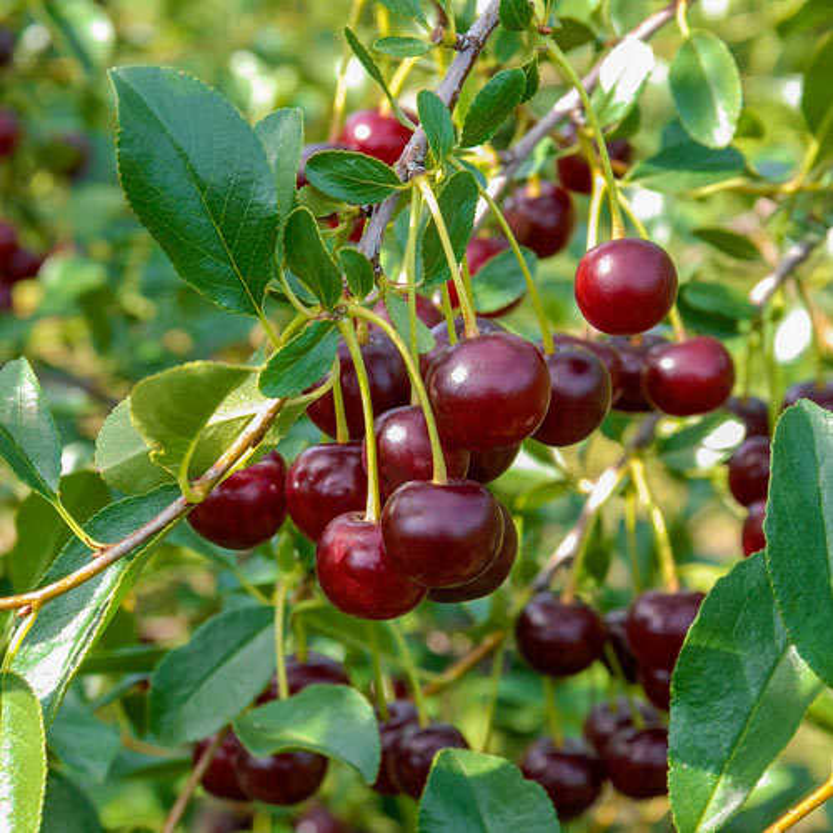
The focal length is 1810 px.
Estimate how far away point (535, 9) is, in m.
0.338
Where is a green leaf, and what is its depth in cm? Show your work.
Pixel: (199, 184)
Endpoints: (142, 67), (257, 314)
Apparent span = √((257 − 142)² + (314 − 67)²) = 272 px
Real span ≈ 4.7 cm
Distance = focal length × real span ÷ apparent span = 1810 × 4.7 ÷ 272 = 31.3 cm
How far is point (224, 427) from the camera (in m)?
0.312
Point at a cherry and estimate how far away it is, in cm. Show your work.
Pixel: (488, 390)
Endpoints: (435, 414), (545, 369)
Apparent span = √((545 − 435)² + (414 − 369)²) = 119 px
Real span ≈ 2.0 cm
Distance = focal length × real span ÷ apparent span = 1810 × 2.0 ÷ 119 = 30.4 cm
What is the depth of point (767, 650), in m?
0.320
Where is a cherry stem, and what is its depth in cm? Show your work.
Pixel: (369, 420)
Endpoints: (352, 322), (377, 522)
Apparent span = √((377 − 352)² + (522 − 322)²) = 202 px
Real span ≈ 3.5 cm
Distance = focal length × real span ÷ apparent span = 1810 × 3.5 ÷ 202 = 31.4 cm
